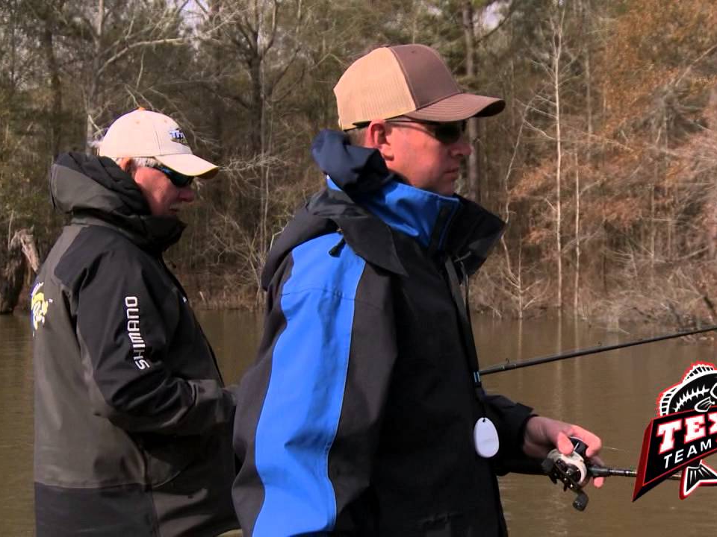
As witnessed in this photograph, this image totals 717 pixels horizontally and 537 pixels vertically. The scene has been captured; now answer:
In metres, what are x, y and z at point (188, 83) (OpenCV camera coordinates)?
(-4.16, -4.54, 27.14)

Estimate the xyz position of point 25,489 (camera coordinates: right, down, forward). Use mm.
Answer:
(-2187, 1453, 7303)

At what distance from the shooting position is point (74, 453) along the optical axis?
2892 mm

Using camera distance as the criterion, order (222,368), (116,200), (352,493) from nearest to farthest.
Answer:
(352,493) < (116,200) < (222,368)

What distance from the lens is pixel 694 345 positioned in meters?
15.5

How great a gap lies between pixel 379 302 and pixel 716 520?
17.2 ft

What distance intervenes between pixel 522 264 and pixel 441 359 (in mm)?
26409

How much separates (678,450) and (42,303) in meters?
1.69

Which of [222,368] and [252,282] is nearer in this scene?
[222,368]

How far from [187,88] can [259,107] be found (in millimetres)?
1958

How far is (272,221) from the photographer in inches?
1125

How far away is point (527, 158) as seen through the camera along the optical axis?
97.4 feet

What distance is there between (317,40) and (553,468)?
27.1 metres

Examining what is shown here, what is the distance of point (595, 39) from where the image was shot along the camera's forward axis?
2692cm

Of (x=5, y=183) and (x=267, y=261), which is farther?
(x=5, y=183)

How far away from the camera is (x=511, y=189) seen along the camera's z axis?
28.7 meters

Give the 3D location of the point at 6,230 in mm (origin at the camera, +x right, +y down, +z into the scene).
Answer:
(-8154, -891, 25802)

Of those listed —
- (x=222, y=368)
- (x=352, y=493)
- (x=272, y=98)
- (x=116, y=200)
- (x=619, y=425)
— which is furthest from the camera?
(x=272, y=98)

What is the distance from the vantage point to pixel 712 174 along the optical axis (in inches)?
727

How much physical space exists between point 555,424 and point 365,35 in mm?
26292

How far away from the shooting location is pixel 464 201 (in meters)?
2.04

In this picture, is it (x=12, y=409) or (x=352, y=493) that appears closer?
(x=352, y=493)

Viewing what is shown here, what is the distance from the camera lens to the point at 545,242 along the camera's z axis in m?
27.0
